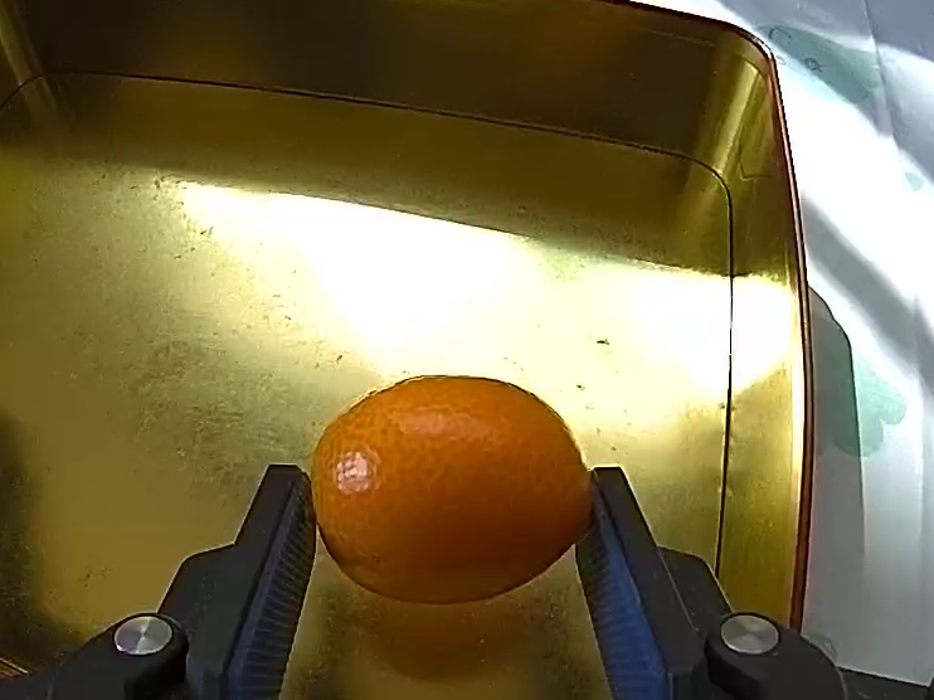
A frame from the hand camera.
### Tell me if the orange @ (x=451, y=489) would slide into a 9 centimetres opening without touching the sides.
Yep.

### Give me the range from the camera to the orange @ (x=451, y=489). Use cm. No need to be exact. Leave out the unit.
10

